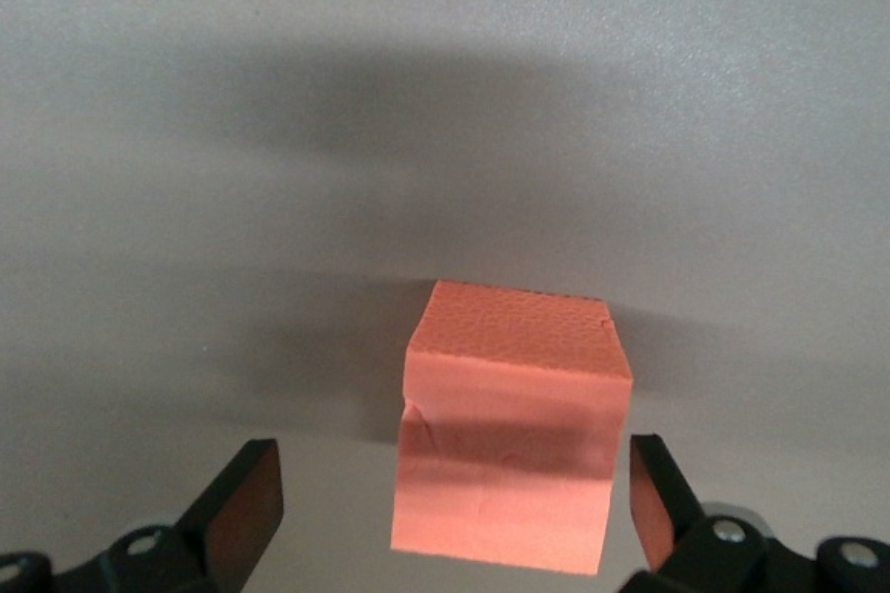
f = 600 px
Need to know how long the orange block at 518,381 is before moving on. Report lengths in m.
0.082 metres
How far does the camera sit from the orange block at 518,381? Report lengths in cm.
15.6 centimetres
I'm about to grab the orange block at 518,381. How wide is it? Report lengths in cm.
5.8 centimetres
